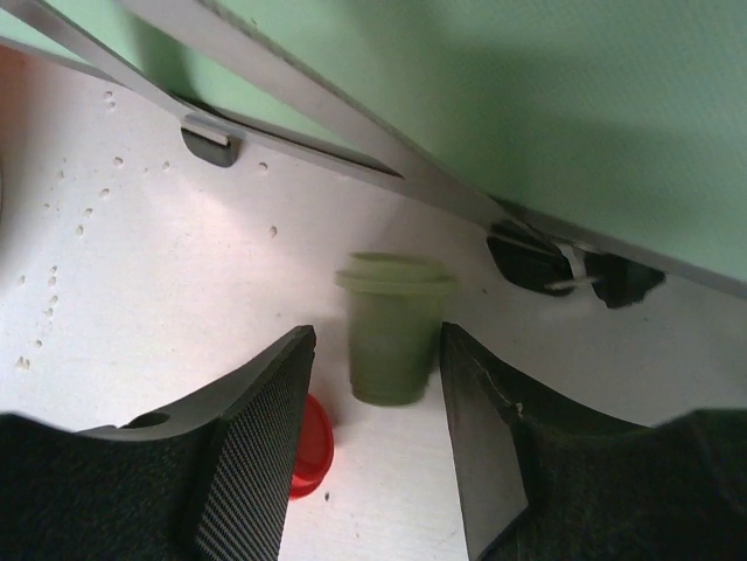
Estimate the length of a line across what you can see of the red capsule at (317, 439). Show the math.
Physical span ≈ 2.8 cm
Edges: (308, 495), (323, 406)
Apparent span = √((323 − 308)² + (495 − 406)²) = 90 px
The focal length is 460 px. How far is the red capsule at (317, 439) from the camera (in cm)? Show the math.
Depth = focal length × physical span / apparent span = 460 × 2.8 / 90 = 14.3 cm
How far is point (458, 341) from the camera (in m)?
0.124
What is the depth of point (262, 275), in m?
0.173
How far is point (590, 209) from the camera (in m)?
0.091
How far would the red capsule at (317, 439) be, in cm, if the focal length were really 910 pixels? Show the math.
Depth = focal length × physical span / apparent span = 910 × 2.8 / 90 = 28.3 cm
